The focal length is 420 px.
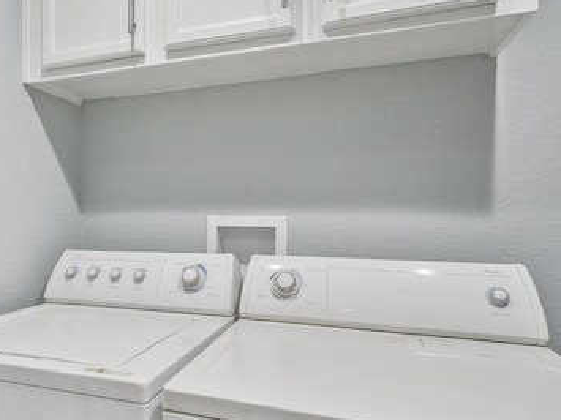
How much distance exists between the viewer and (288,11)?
104 centimetres

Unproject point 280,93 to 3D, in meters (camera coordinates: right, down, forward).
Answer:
(-0.01, -0.38, 1.37)

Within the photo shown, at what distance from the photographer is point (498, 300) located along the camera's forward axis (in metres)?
1.08

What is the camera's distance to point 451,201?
1.29m

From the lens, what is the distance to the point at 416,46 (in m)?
1.18

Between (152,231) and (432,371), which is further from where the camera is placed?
(152,231)

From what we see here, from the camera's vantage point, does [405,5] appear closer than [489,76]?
Yes

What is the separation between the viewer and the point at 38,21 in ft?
3.90

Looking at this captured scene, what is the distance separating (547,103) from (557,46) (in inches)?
5.9

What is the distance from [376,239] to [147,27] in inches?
35.5

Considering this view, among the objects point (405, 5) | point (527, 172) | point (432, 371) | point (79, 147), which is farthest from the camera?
point (79, 147)

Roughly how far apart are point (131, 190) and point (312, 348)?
89 centimetres

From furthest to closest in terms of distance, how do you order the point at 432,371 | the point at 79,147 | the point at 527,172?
the point at 79,147 > the point at 527,172 > the point at 432,371

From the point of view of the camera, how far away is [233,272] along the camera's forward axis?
3.93 feet

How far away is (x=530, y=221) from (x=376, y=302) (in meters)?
0.49

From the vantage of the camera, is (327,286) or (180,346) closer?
(180,346)

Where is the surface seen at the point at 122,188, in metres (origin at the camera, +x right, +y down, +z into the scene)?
(-0.59, -0.08, 1.46)

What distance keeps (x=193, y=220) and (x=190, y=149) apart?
248 millimetres

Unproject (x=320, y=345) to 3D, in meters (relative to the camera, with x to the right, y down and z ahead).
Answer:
(0.08, 0.29, 0.95)

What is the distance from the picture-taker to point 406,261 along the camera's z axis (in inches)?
47.4

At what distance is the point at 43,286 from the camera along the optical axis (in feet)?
4.25

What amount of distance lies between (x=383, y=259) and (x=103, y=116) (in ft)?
3.57

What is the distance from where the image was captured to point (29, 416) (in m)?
0.67
